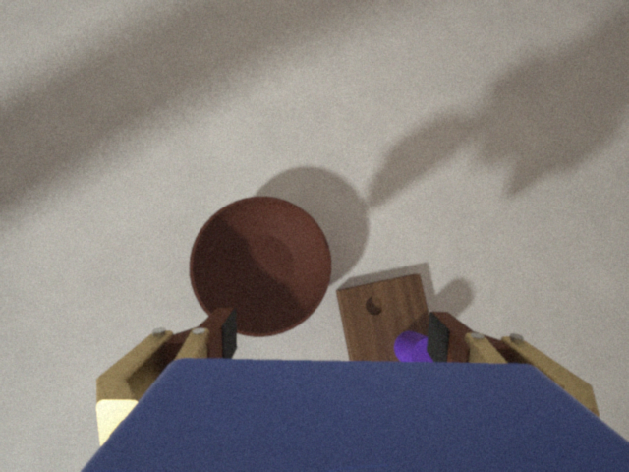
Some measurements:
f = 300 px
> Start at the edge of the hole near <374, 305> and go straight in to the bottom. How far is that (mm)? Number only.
5
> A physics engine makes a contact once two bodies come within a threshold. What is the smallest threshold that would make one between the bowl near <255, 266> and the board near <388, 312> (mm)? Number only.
18
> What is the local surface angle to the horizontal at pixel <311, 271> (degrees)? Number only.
42
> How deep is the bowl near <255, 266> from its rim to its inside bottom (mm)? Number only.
27
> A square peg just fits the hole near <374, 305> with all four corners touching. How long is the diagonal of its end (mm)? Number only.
15
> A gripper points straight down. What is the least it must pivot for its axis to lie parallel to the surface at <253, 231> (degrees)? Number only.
58
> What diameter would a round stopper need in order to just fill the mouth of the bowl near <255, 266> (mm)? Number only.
91
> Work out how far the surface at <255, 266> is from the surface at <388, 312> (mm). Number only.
110
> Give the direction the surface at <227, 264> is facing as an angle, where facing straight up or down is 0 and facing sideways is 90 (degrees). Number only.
30
